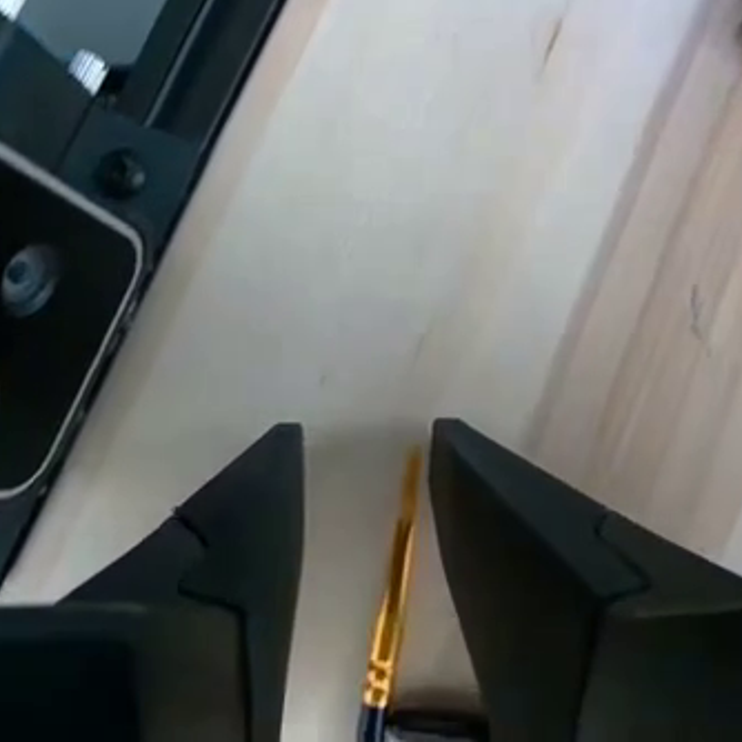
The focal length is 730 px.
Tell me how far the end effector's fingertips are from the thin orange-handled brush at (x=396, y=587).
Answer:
roughly 0.7 in
